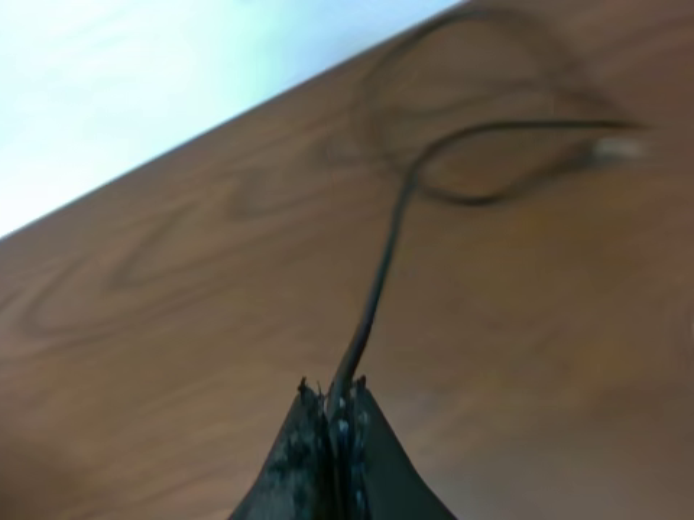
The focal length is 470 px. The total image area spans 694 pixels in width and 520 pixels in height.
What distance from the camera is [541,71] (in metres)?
0.41

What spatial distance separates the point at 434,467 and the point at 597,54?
361mm

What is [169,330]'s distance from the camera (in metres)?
0.41

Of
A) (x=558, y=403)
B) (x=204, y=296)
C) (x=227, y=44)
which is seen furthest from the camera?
(x=204, y=296)

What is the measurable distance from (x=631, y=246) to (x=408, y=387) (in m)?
0.20

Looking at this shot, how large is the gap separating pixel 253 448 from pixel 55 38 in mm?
336

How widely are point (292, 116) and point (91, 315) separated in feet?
0.88

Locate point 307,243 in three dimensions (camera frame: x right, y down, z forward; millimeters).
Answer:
(-35, -14, 409)

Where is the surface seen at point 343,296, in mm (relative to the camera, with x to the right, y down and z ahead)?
(-4, 31, 392)

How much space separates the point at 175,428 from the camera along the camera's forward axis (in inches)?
15.40

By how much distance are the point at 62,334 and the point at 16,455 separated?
116mm

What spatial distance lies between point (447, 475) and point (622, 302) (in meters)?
0.18

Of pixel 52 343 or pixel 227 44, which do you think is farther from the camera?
pixel 52 343

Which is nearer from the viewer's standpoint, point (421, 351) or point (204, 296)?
point (421, 351)

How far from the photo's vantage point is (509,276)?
0.37m

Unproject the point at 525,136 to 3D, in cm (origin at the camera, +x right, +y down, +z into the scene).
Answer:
(14.8, -10.3, 39.6)

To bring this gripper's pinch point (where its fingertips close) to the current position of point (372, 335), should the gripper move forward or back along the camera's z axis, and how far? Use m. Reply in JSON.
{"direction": "forward", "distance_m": 0.286}

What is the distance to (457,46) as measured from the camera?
0.43 metres

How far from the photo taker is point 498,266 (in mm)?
376

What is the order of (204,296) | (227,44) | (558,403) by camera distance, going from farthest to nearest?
(204,296) > (227,44) > (558,403)

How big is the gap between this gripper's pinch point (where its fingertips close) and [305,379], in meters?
0.29

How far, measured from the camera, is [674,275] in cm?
35.2

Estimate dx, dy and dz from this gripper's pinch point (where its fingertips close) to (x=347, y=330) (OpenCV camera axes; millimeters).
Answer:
(6, 23, 290)

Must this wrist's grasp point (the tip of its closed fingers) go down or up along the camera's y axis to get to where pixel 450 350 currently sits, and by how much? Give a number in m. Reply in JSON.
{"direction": "down", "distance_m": 0.035}

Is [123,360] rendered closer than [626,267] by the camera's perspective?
No

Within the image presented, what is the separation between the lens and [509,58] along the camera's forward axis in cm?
41.5

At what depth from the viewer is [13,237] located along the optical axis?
0.47 m
